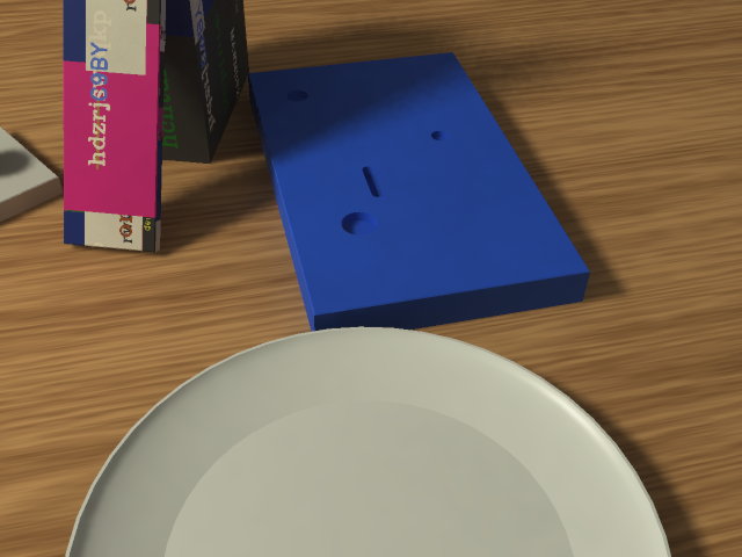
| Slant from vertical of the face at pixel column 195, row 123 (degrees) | 0 |
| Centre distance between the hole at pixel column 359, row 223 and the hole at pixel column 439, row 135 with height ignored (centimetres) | 7.9 |
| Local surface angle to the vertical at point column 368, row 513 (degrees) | 90 |
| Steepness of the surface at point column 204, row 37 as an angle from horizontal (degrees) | 90 |
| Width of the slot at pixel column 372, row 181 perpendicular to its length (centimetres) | 0.5 |
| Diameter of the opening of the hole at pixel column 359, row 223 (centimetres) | 1.6 |
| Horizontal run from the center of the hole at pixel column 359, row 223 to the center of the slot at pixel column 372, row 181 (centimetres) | 3.1 |
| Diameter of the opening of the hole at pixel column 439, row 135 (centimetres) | 0.9 |
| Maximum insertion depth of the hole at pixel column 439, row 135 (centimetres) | 0.4 |
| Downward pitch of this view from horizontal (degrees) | 43 |
